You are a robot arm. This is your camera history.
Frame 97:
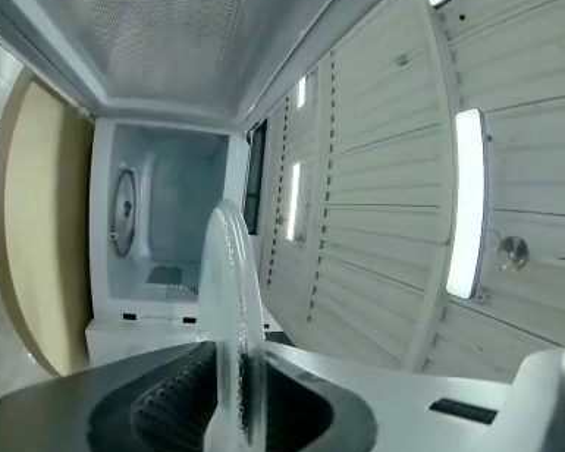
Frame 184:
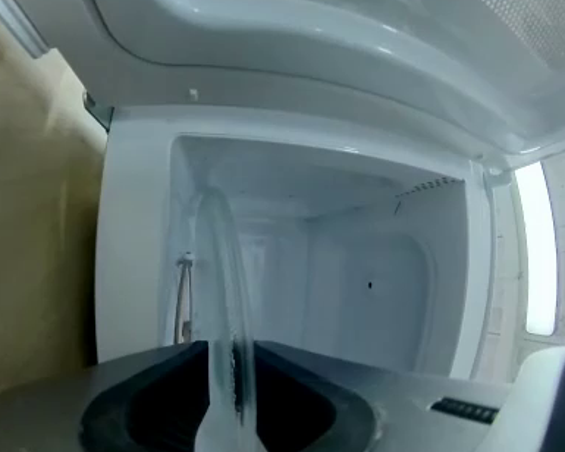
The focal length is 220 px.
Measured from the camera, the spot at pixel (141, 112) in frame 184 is 0.3 feet away.
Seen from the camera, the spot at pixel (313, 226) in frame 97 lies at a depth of 12.3 feet.
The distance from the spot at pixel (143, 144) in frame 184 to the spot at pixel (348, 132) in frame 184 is 0.4 feet.
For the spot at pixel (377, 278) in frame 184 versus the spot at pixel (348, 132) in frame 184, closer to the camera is the spot at pixel (348, 132) in frame 184.
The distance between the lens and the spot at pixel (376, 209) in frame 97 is 8.8 feet.
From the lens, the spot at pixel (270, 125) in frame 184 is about 0.4 feet away.
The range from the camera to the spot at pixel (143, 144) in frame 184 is 0.3 feet.
